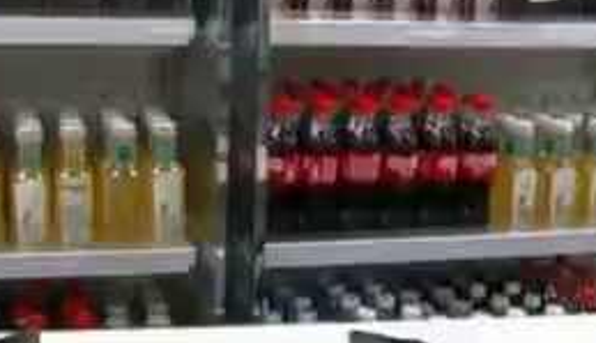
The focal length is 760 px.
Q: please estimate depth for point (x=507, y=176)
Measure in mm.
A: 1405 millimetres
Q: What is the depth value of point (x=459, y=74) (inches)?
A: 66.7 inches
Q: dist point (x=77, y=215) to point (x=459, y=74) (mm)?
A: 908 millimetres
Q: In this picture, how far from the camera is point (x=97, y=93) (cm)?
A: 143.4 centimetres
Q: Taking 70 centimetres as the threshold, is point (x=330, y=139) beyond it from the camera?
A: Yes
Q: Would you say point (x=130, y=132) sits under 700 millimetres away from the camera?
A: No
